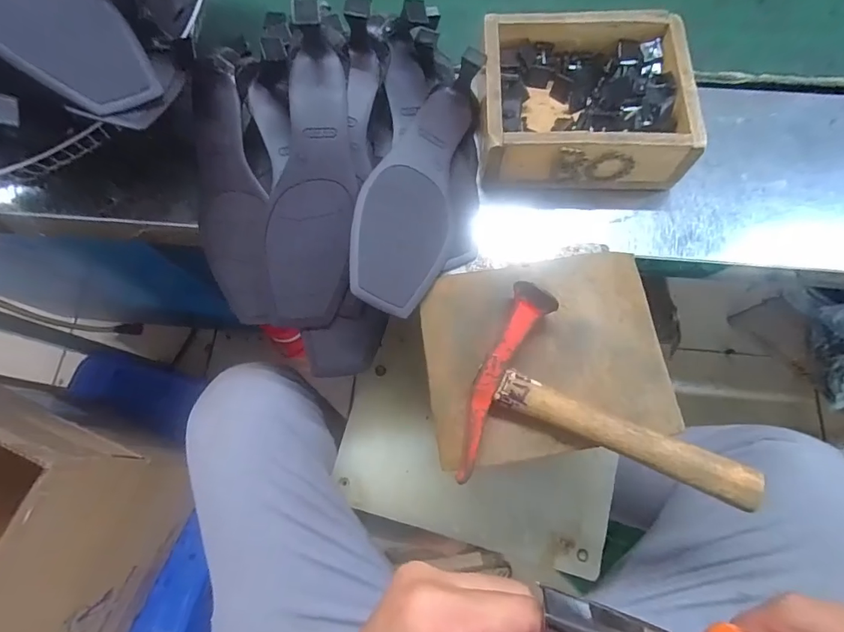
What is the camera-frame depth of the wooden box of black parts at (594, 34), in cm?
41.9
